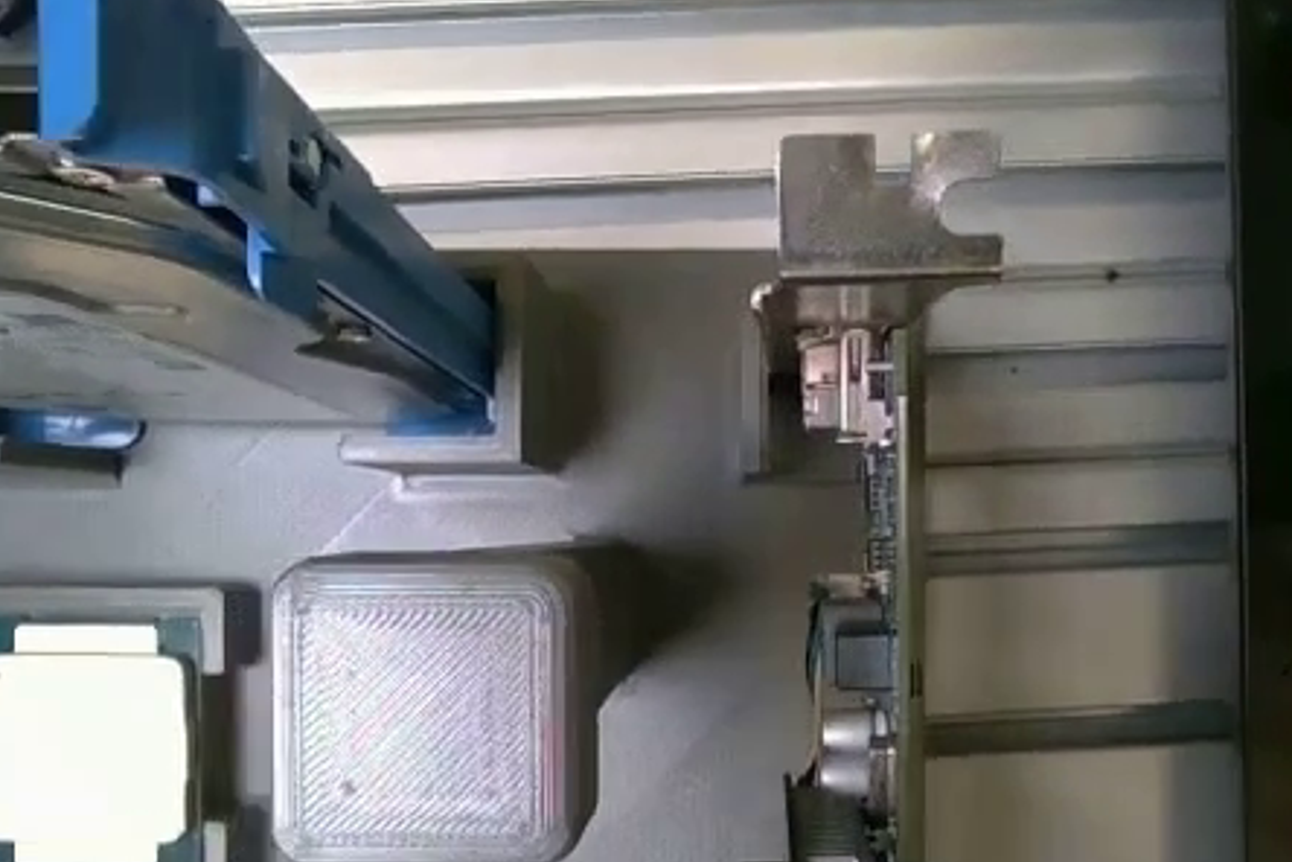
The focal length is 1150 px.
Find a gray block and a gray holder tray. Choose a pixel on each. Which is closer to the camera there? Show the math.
Gray block: pixel (432, 712), depth ≈ 10.2 cm
Gray holder tray: pixel (659, 566), depth ≈ 24.1 cm
Comparison: 10.2 < 24.1
Closer to the camera: gray block
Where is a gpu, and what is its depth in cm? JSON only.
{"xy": [880, 624], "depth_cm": 14.6}
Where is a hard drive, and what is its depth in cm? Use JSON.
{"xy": [149, 246], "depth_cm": 10.9}
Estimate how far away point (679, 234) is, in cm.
24.8
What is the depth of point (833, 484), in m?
0.24
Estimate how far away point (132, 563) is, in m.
0.24
